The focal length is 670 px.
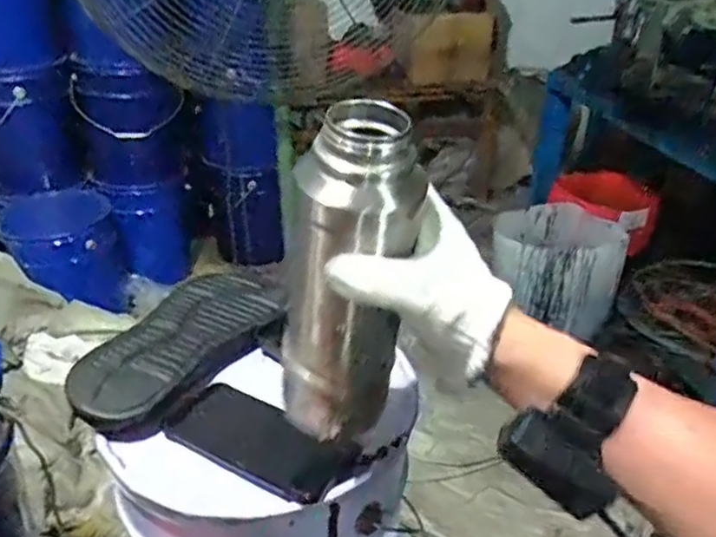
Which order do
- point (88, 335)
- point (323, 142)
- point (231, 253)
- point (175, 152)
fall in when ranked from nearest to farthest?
1. point (323, 142)
2. point (88, 335)
3. point (175, 152)
4. point (231, 253)

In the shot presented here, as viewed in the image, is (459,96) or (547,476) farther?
(459,96)

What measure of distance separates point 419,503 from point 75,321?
83.1 centimetres

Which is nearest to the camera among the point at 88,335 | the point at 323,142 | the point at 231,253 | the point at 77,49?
the point at 323,142

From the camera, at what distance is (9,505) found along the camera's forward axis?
2.640 feet

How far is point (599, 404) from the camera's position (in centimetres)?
40.9

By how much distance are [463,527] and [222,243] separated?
1.35 metres

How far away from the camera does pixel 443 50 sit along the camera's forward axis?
270.6 cm

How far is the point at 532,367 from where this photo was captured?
0.41 meters

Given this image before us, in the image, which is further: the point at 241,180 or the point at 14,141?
the point at 241,180

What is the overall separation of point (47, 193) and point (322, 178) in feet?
5.82

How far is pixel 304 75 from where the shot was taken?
2329 millimetres

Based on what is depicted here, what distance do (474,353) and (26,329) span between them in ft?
4.40

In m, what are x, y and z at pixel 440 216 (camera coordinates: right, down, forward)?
(0.053, -0.033, 0.432)

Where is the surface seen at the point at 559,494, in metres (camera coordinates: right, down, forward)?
(0.119, 0.134, 0.401)

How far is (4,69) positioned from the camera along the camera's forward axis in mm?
1775

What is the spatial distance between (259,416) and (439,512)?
851 millimetres

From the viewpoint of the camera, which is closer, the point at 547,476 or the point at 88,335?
the point at 547,476

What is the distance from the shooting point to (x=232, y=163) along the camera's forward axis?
2078 mm

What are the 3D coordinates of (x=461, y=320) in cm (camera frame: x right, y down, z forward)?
(6.3, 3.2, 41.2)

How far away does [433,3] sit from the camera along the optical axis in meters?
2.24

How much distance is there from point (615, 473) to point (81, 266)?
70.30 inches

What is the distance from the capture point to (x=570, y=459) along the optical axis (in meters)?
0.40
